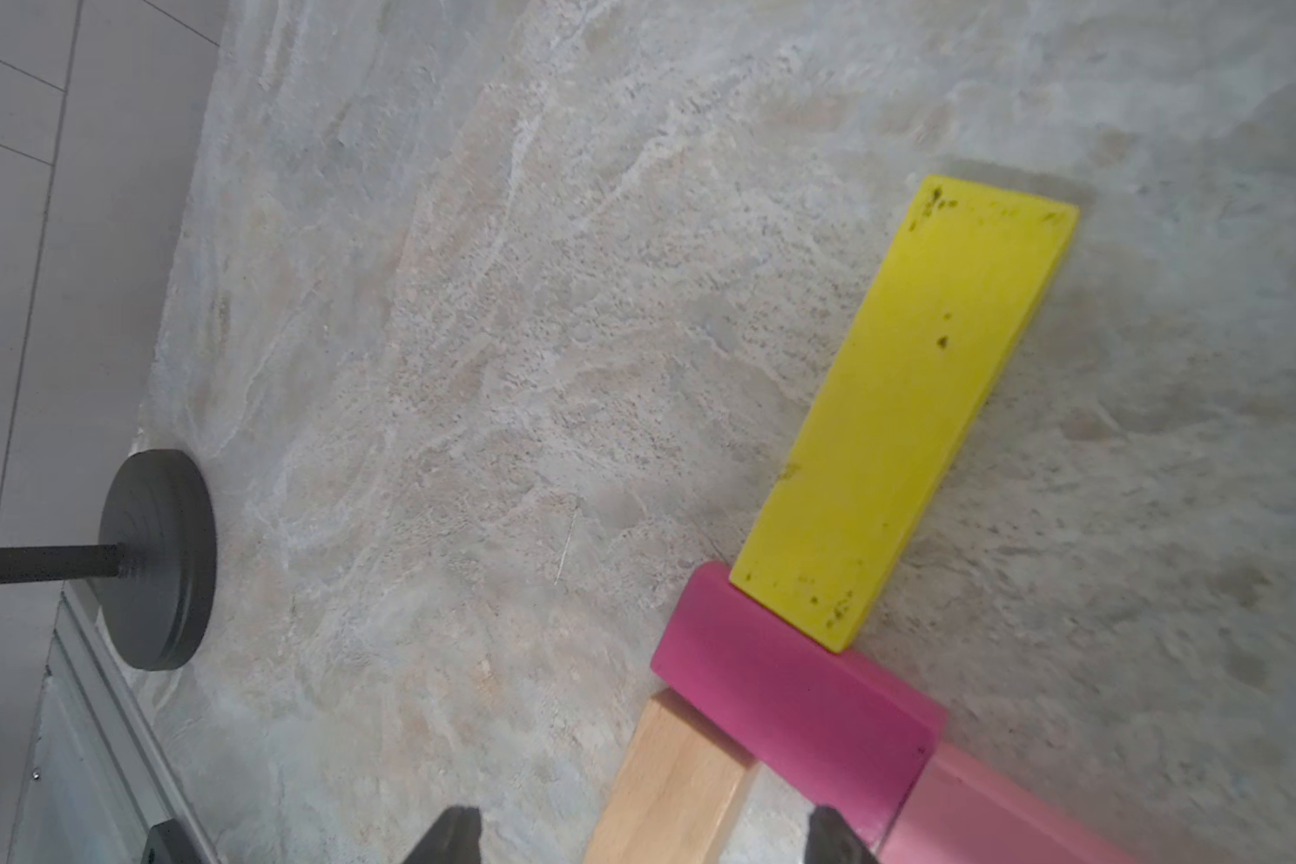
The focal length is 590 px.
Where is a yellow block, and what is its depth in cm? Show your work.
Pixel: (977, 246)
Opposite edges: (831, 366), (965, 435)
Size in the image = sqrt((965 - 831)^2 + (435 - 366)^2) = 151 px
Actual size: about 3.0 cm
Distance = focal length * actual size / size in the image = 590 * 3.0 / 151 = 11.7 cm
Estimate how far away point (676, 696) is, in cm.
15.3
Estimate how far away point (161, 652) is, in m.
0.318
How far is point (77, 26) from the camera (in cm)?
32.9
